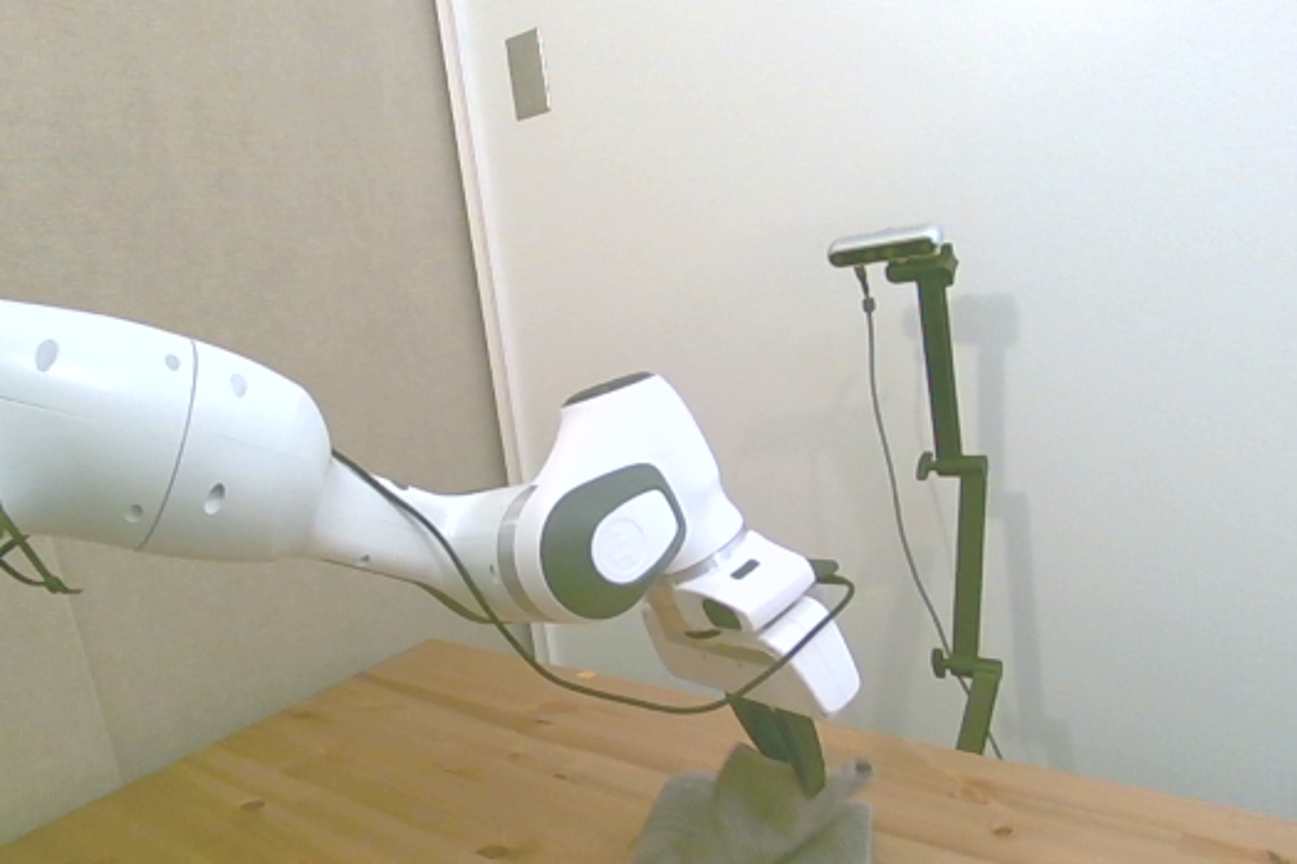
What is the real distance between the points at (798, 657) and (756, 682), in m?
0.077
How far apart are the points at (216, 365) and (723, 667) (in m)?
0.420
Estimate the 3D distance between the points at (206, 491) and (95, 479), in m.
0.047
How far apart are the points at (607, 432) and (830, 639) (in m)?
0.197
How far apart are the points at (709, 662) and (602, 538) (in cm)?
19.9
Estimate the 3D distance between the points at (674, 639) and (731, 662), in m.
0.070
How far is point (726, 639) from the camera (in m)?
0.700
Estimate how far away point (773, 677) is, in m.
0.669
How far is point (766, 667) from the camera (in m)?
0.669
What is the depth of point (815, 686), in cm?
62.7
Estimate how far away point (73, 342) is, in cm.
42.7
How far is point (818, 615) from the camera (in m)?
0.634
